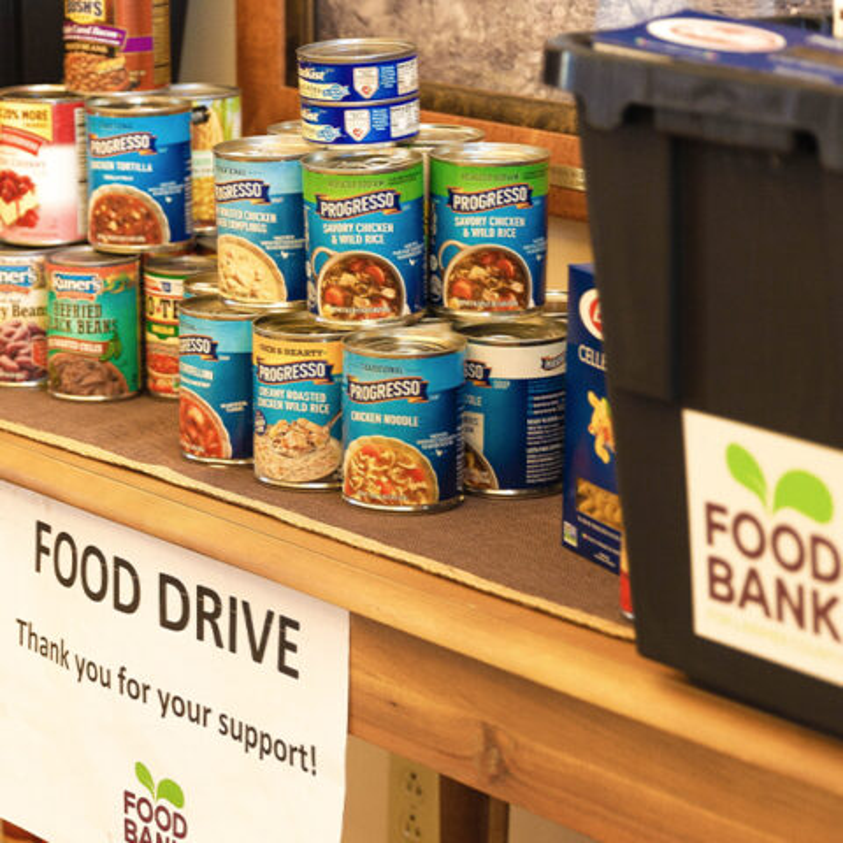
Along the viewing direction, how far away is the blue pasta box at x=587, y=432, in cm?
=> Around 154.5 centimeters.
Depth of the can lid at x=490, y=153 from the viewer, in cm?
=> Around 172.4 centimeters.
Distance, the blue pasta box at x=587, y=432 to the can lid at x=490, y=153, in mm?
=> Around 266 millimeters.
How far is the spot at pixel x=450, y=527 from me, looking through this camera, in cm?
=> Around 163.5 centimeters.
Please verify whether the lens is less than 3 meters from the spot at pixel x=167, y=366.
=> Yes.
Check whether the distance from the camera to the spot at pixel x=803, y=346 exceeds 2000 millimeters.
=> No.
